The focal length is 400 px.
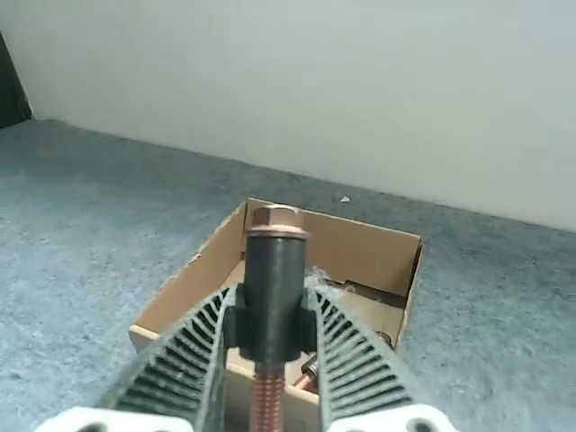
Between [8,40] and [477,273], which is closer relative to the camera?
[477,273]

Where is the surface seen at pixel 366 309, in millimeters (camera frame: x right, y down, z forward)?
(54, 72, 315)

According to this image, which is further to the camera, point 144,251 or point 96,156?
point 96,156

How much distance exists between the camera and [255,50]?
436 mm

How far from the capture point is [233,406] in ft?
0.793

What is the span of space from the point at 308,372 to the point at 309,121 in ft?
0.933

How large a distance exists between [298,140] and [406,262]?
0.221 m

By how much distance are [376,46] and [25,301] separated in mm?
378

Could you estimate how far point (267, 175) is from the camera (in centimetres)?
49.7

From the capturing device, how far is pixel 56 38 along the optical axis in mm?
550

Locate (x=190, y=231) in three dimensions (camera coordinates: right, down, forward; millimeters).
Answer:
(-107, 15, 405)

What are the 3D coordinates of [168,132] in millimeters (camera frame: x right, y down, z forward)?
(-176, -115, 556)

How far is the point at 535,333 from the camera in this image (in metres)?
0.296

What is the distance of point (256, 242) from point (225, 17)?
15.21 inches

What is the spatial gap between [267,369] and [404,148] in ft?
1.148

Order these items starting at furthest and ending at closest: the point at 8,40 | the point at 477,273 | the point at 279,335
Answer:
the point at 8,40
the point at 477,273
the point at 279,335

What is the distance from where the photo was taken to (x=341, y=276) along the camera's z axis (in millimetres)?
332

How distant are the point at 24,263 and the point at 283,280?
0.356 m

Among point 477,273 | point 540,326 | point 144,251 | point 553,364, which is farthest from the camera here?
point 144,251

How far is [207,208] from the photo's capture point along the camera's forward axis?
1.440 feet

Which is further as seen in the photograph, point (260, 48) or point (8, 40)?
point (8, 40)

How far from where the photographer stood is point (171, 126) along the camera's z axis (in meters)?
0.547

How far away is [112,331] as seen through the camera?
1.003 ft
